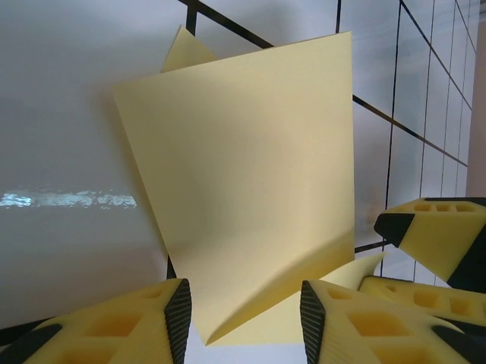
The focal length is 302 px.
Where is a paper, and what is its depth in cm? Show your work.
Position in the image: (251, 190)
Edge pixels: (232, 58), (238, 345)
Apparent size = sqrt((238 - 232)**2 + (345 - 58)**2) = 287 px
True size ~ 11.0 cm
Depth = focal length * true size / apparent size = 302 * 11.0 / 287 = 11.6 cm
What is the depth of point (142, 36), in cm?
9.0
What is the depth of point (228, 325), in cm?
11.7
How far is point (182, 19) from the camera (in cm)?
9.9
